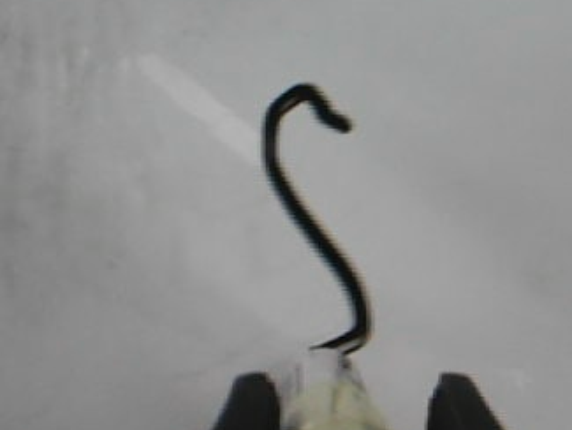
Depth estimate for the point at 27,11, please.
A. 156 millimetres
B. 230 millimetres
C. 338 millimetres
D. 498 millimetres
B
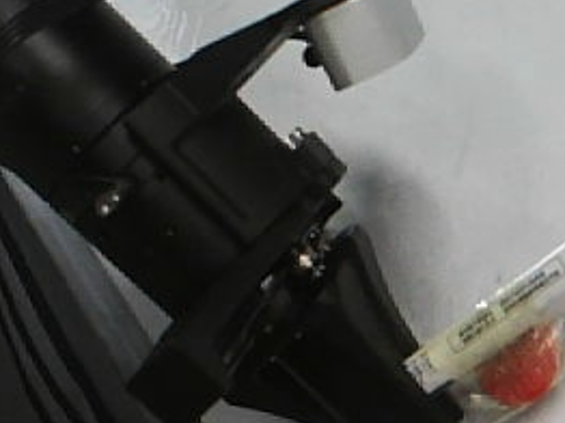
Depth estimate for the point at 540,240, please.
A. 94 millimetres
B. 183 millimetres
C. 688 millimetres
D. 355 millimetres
D
